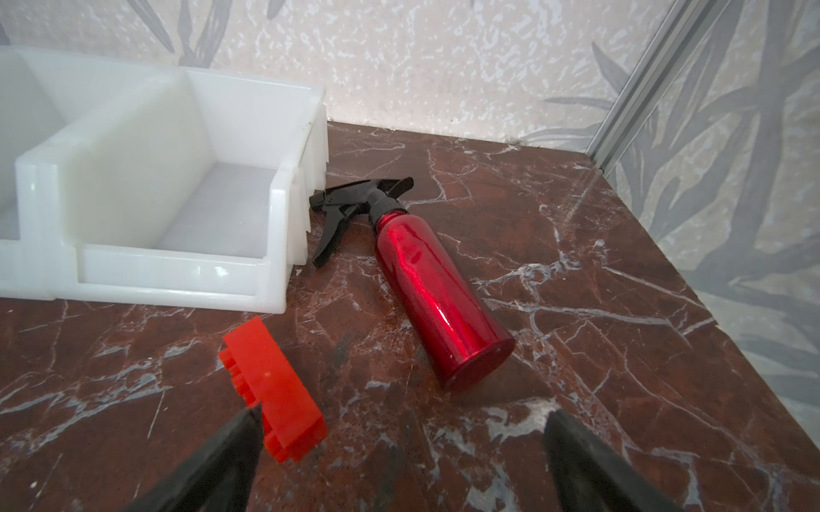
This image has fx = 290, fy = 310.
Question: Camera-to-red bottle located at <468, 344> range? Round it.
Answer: 15cm

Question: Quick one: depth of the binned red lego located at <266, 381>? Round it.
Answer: 14cm

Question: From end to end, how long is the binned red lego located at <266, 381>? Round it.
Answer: 7cm

